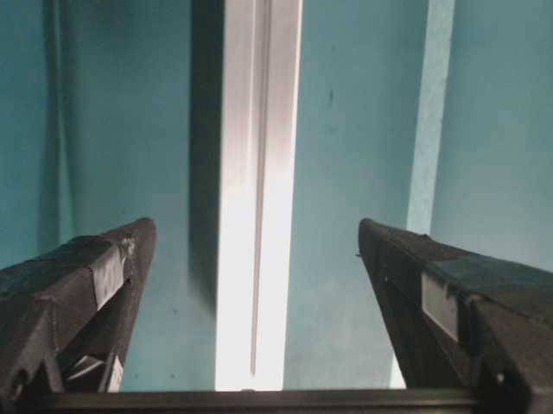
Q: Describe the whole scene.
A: A long silvery metal strip with a groove down its length runs up the middle of a teal surface, with a paler thin strip to its right. Dark gripper fingers reach in from the lower left and lower right, and a black bar crosses the bottom.
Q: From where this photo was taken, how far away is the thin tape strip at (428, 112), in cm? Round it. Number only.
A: 26
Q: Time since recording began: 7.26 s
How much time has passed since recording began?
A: 7.26 s have passed since recording began.
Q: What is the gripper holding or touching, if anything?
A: Nothing that can be seen
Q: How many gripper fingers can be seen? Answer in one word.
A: Two
